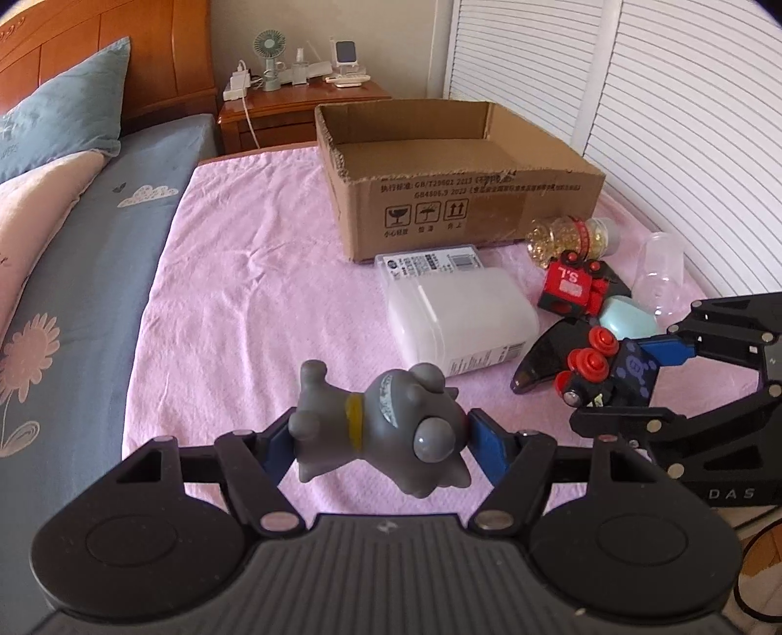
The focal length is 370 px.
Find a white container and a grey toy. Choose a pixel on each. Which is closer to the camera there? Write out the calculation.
White container: at (457, 320), depth: about 20.6 cm
Grey toy: at (405, 424), depth: about 12.0 cm
Compare the depths: 12.0 < 20.6
Closer: grey toy
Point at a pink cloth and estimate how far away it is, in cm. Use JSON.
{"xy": [256, 292], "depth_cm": 27.4}
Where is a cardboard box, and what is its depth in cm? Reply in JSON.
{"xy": [414, 199], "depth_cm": 26.0}
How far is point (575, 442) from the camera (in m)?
0.201
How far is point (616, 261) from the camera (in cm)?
32.4
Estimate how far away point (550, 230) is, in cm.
28.2
